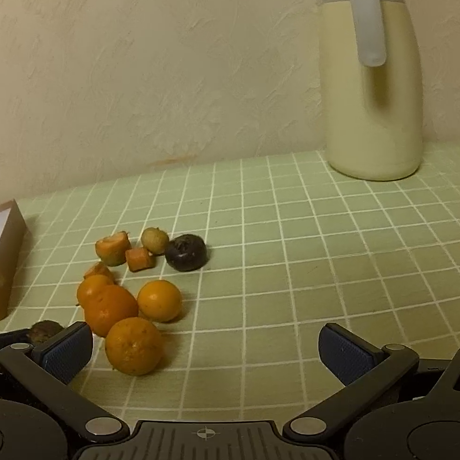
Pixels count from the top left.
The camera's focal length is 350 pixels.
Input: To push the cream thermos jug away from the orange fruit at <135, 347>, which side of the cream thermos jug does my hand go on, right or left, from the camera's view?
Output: left
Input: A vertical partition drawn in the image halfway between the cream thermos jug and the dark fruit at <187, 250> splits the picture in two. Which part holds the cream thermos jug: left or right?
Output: right
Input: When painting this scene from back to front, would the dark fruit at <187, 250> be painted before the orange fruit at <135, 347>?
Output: yes
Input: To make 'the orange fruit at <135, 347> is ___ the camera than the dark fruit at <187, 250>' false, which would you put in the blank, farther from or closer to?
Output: farther from
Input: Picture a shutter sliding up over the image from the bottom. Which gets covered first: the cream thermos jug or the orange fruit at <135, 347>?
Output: the orange fruit
